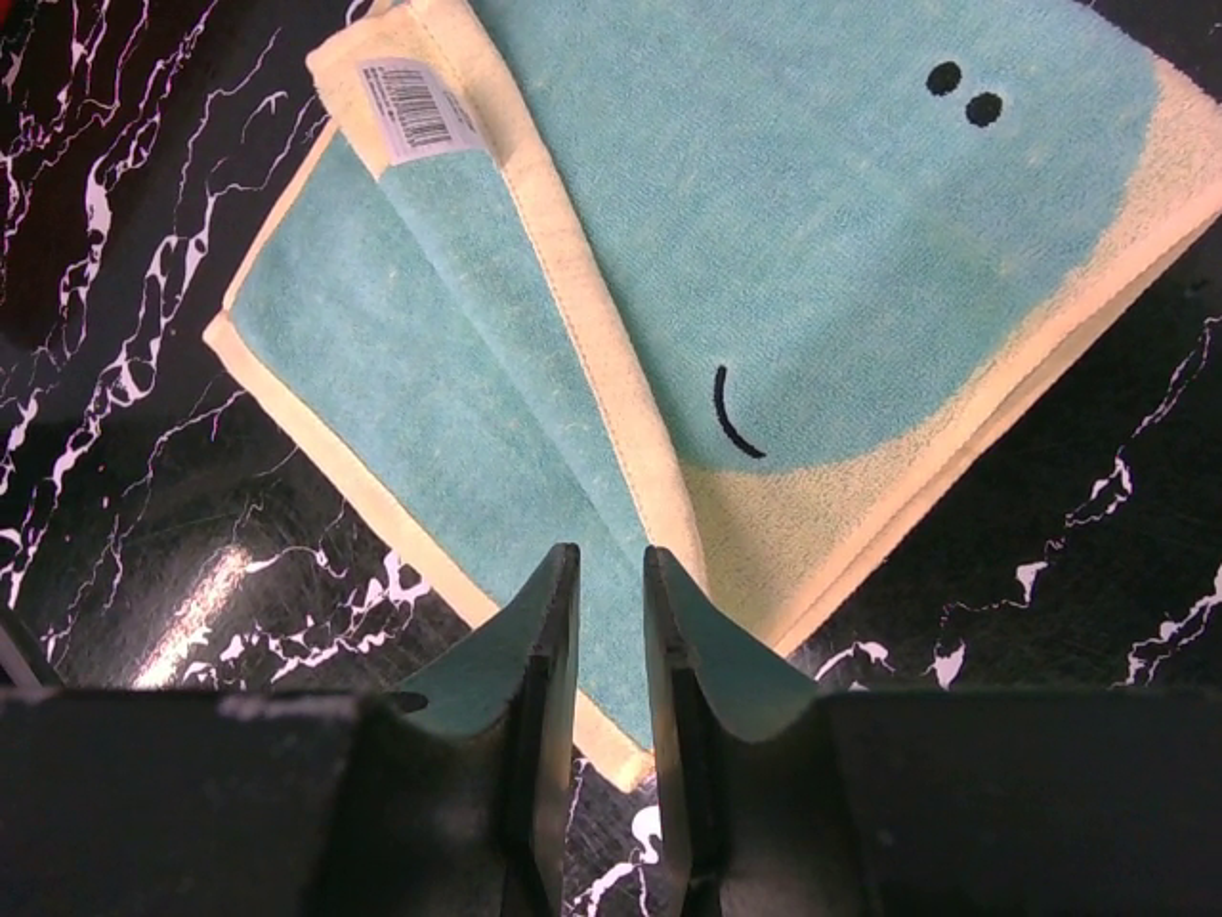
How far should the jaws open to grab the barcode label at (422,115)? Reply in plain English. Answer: About 2.5 cm across.
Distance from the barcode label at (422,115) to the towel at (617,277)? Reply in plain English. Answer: approx 8.0 cm
